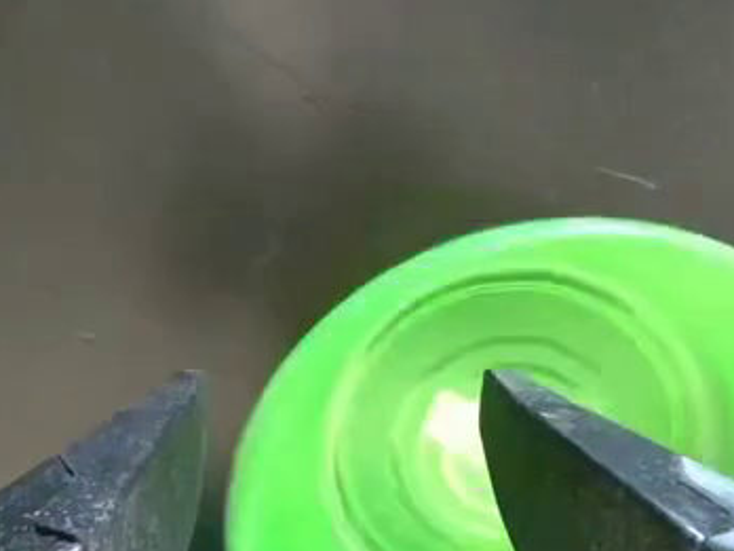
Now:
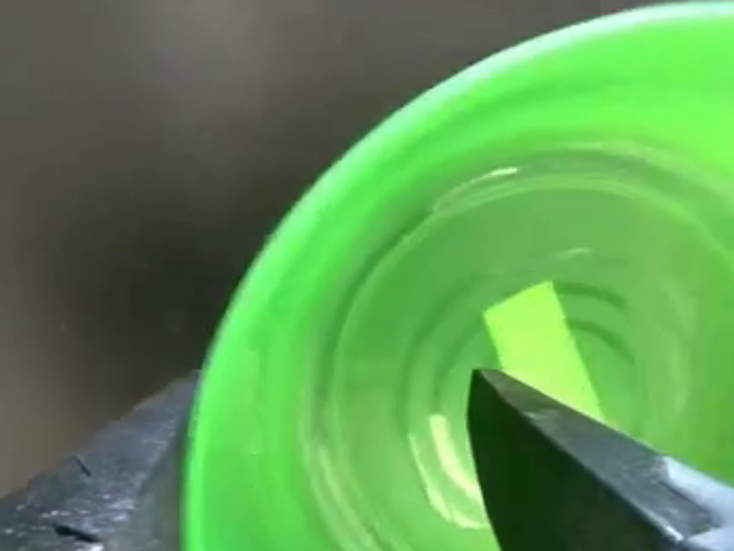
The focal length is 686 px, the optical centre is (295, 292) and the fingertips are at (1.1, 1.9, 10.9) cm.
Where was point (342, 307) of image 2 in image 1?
[384, 333]
